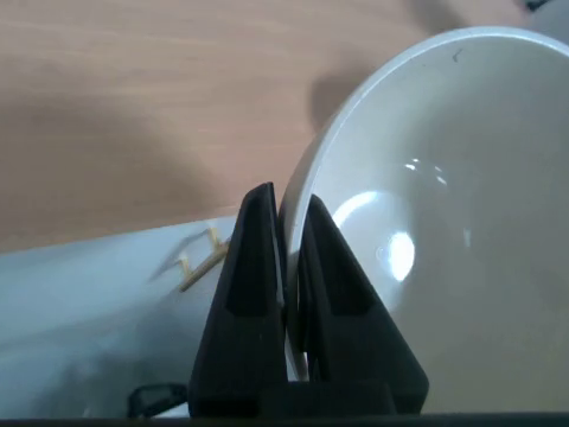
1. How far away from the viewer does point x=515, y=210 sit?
169 millimetres.
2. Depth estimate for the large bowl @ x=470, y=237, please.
175 millimetres.
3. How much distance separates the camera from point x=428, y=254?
176 millimetres.
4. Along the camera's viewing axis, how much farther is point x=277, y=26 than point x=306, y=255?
278 millimetres.
